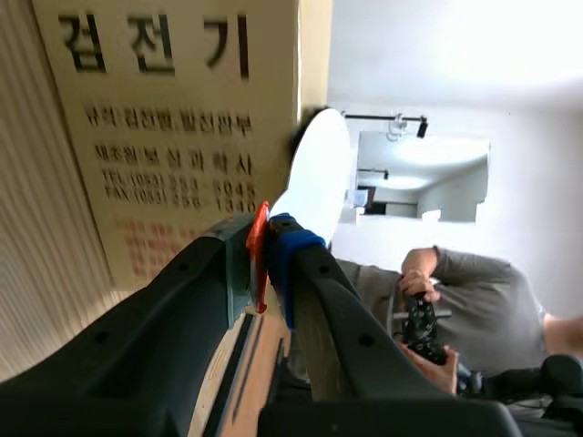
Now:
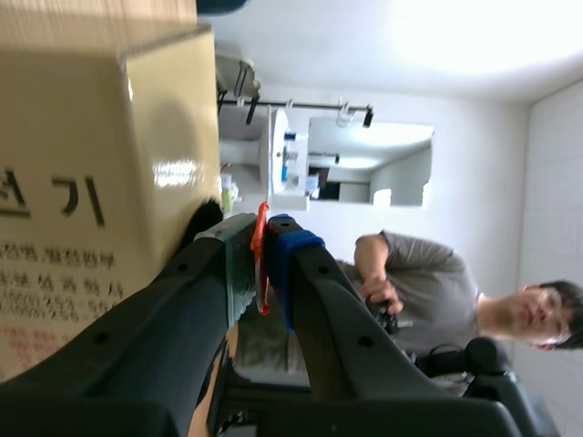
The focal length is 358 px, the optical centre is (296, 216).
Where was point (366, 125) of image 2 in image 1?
[420, 136]
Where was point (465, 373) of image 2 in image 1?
[540, 396]
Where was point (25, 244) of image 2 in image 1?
[161, 109]
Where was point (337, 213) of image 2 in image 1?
[385, 226]
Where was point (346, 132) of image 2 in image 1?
[396, 148]
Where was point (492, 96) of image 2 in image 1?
[556, 108]
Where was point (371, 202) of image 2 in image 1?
[419, 218]
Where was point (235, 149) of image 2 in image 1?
hidden
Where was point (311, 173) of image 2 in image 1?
[359, 188]
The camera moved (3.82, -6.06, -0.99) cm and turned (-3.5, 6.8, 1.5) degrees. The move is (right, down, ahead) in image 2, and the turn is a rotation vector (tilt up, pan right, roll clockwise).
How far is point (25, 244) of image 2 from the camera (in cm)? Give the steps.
Same point in image 1: (161, 109)
Lens distortion: too large to triangulate
Depth by eye ≈ 14.1 cm
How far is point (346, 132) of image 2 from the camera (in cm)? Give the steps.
Same point in image 1: (396, 148)
Lens distortion: small
Corrected for the turn = (396, 148) rotated by (3.5, -6.8, -1.5) degrees = (350, 125)
Disparity in y = 125 − 132 = -7 px, too small to triangulate
Depth by eye ≈ 260.2 cm
